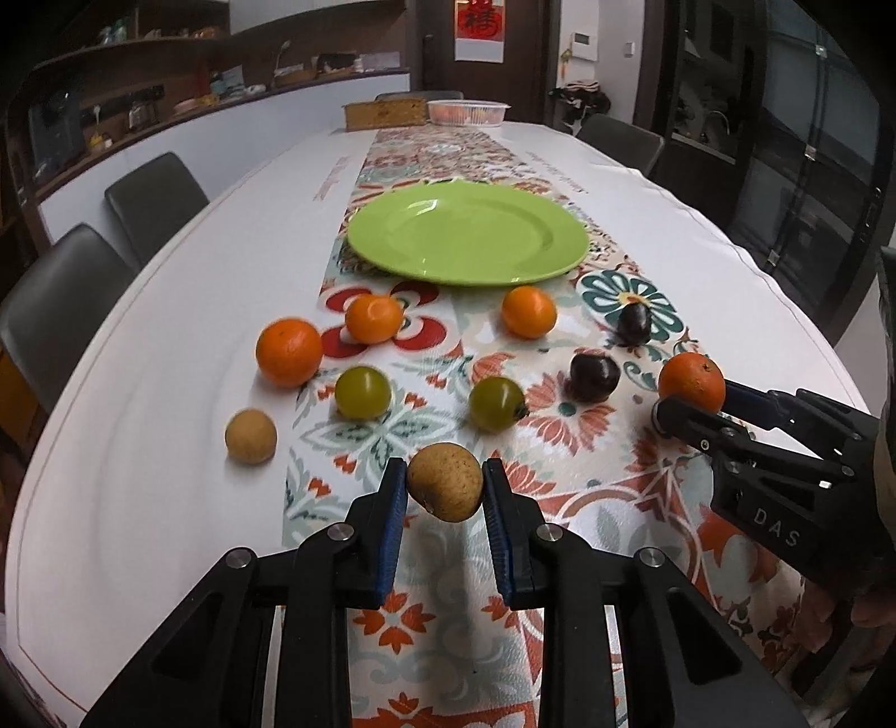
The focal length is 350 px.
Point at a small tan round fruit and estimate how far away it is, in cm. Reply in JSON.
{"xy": [446, 489], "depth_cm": 10.5}
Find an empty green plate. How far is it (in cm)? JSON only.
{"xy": [468, 233], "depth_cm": 29.9}
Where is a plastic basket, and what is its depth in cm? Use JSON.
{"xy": [468, 112], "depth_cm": 81.6}
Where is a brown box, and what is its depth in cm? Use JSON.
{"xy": [384, 115], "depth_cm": 81.6}
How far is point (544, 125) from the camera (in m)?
1.82
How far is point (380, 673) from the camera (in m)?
0.10
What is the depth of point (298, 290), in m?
0.25
